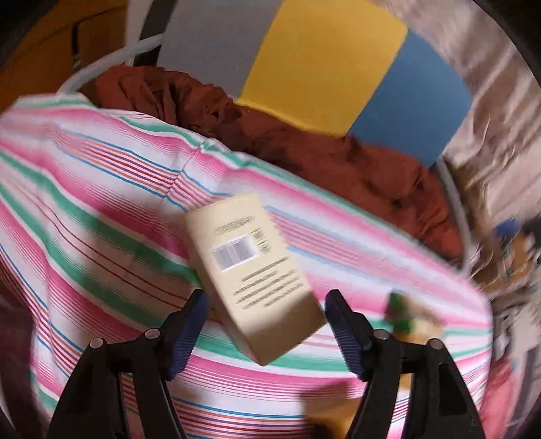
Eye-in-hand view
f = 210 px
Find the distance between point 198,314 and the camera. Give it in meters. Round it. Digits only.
0.09
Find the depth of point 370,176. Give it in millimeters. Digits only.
313
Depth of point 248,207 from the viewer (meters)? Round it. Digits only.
0.12
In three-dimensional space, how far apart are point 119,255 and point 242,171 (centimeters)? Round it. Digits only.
14
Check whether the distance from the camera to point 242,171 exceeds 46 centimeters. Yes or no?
no
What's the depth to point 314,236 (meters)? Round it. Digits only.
0.20
